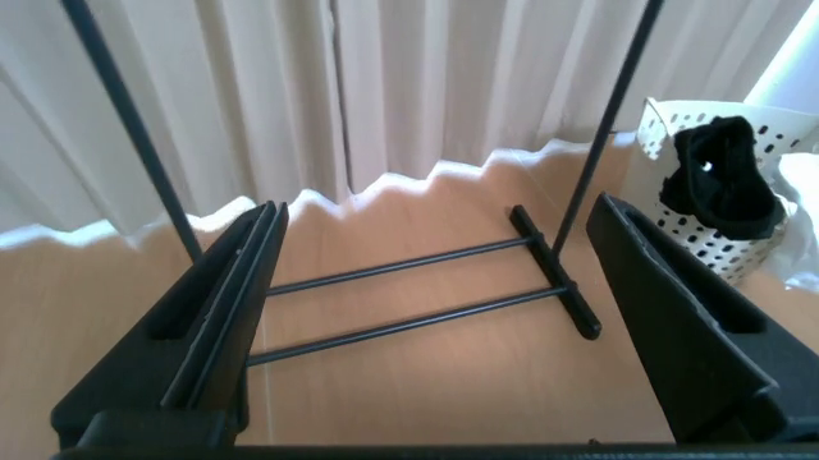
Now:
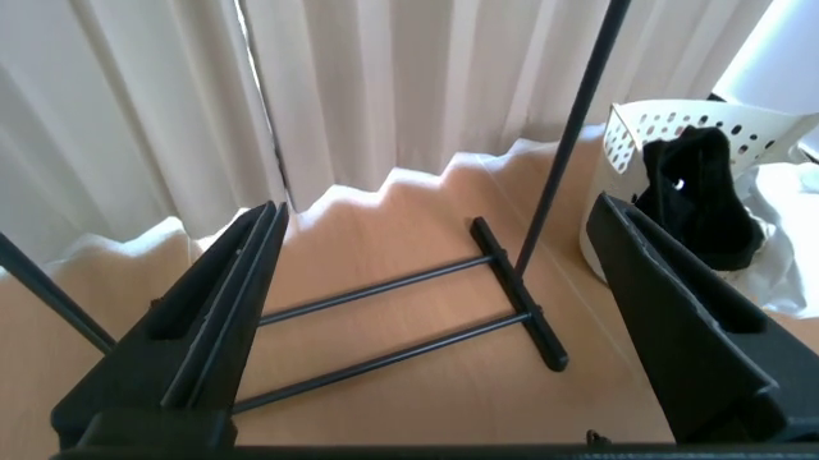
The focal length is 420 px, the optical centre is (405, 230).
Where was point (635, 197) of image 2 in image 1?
[666, 178]
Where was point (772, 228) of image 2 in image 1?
[793, 206]
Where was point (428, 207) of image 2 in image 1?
[469, 196]
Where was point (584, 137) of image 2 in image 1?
[617, 143]
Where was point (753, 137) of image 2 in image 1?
[779, 136]
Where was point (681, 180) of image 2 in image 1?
[709, 163]
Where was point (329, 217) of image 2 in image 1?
[380, 201]
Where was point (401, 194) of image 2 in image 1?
[445, 184]
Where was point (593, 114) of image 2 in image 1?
[624, 120]
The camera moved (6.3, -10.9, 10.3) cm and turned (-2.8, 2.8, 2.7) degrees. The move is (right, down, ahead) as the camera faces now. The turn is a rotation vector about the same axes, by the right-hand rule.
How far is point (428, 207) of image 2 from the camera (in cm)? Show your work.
Match in image 1: (469, 196)
Lens distortion: small
Without the rotation = (469, 196) rotated by (2.8, -2.8, -2.7) degrees = (446, 173)
Shift in y = 173 - 207 = -34 px
Pixels from centre = 173 - 230 = -57 px
Depth = (focal length * move down - pixels from centre * move ahead) / shift = (420 * (-10.9) - (-57) * 10.3) / (-34) = (-4578 - (-587.1)) / (-34) = -3990.9 / (-34) = 117.4 cm
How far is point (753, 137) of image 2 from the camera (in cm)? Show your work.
Match in image 1: (779, 136)
Lens distortion: small
Without the rotation = (779, 136) rotated by (2.8, -2.8, -2.7) degrees = (743, 102)
Shift in y = 102 - 137 = -35 px
Pixels from centre = 102 - 230 = -128 px
Depth = (focal length * move down - pixels from centre * move ahead) / shift = (420 * (-10.9) - (-128) * 10.3) / (-35) = (-4578 - (-1318.4)) / (-35) = -3259.6 / (-35) = 93.1 cm
